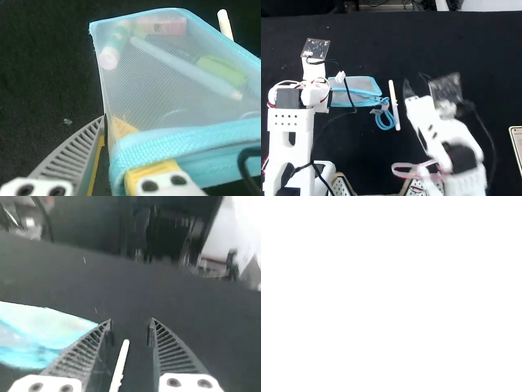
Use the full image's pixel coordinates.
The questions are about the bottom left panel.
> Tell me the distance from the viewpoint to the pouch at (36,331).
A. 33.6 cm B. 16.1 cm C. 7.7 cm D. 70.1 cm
A
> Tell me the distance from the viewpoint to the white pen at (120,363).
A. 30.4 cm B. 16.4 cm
A
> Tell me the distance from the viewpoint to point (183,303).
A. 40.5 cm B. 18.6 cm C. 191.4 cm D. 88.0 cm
A
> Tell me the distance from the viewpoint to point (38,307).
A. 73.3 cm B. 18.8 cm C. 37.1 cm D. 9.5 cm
C
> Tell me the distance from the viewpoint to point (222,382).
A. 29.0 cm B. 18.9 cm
A
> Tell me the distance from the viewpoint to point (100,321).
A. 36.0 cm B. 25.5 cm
A
